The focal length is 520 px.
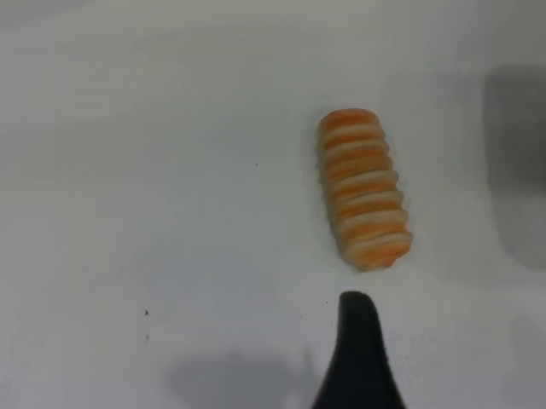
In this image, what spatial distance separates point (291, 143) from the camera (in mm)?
496

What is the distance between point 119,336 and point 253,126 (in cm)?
22.4

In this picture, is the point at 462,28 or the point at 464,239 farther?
the point at 462,28

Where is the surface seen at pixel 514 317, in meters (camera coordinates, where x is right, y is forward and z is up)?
(0.202, 0.451, -0.091)

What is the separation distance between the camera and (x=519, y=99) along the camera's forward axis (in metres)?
0.52

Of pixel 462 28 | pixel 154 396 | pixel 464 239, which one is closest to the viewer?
pixel 154 396

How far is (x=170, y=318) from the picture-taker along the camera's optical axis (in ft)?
1.45

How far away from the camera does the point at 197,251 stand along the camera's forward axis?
0.46 metres

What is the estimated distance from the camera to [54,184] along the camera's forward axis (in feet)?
1.56

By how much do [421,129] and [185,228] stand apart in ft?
0.80

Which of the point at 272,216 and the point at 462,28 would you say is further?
the point at 462,28

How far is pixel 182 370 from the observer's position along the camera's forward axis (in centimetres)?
43.0

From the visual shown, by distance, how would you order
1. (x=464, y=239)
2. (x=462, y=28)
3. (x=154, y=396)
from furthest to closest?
(x=462, y=28), (x=464, y=239), (x=154, y=396)

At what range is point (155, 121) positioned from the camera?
0.50 metres

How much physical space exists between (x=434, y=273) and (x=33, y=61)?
1.404 ft

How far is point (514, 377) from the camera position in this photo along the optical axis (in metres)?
0.44

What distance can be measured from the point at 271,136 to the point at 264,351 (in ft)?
0.65

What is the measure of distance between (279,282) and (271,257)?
2.3 centimetres

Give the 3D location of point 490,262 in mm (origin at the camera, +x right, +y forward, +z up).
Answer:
(187, 466, -45)

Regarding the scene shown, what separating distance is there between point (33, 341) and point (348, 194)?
287mm

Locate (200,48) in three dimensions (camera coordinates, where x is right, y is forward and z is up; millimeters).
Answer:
(-78, 523, 162)

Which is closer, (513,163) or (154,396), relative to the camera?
(154,396)

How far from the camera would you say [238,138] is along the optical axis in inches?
19.50
